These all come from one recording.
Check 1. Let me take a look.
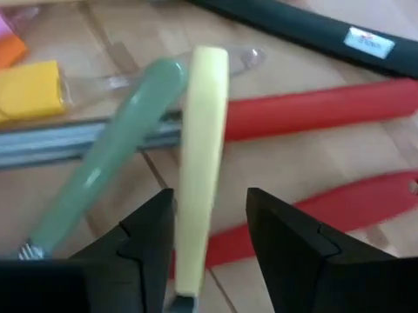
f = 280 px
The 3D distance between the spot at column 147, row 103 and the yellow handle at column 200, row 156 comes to 37 millimetres.
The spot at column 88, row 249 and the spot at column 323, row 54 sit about 163 millimetres from each other.
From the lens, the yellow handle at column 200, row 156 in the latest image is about 102 millimetres away.
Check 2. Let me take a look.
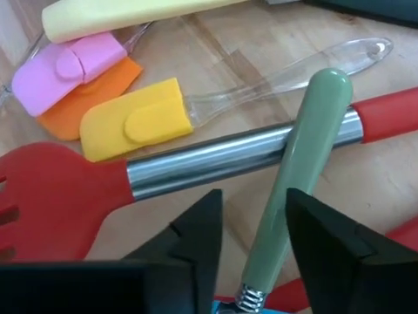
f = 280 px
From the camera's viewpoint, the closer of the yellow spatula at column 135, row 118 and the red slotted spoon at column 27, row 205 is the red slotted spoon.
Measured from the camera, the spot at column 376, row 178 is 141 millimetres away.
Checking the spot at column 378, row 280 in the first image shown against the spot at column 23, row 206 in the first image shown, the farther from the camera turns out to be the spot at column 23, row 206 in the first image shown.
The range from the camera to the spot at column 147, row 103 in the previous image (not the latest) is 119 millimetres.
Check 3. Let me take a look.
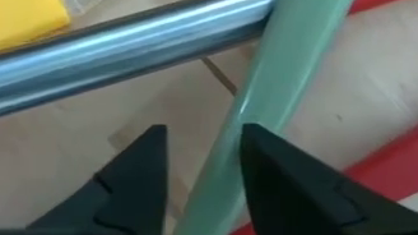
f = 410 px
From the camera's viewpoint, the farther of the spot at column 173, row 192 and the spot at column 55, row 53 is the spot at column 173, row 192.
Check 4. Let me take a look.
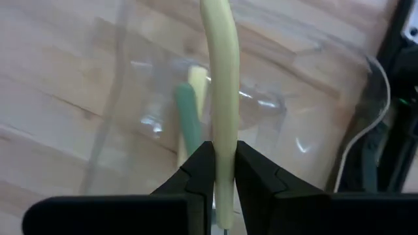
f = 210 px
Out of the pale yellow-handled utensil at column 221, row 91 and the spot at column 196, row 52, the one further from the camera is the spot at column 196, row 52.
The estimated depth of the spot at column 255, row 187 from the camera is 74 millimetres.
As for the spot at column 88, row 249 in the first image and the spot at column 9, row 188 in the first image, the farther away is the spot at column 9, row 188 in the first image.
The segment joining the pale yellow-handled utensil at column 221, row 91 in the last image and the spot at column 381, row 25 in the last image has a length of 279 millimetres.
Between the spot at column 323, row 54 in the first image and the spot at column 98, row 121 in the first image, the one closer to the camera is the spot at column 98, row 121 in the first image.
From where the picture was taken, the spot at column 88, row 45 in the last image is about 213 millimetres away.
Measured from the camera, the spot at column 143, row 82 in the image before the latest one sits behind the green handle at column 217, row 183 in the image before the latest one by 28 millimetres.
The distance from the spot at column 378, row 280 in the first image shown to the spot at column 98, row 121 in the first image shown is 118 millimetres.
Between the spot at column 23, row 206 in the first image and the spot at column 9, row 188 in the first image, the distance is 14 millimetres.
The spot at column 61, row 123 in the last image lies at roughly 211 millimetres from the camera.
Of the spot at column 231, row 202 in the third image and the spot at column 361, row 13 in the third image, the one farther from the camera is the spot at column 361, row 13 in the third image.
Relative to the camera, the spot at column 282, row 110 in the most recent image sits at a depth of 243 millimetres.
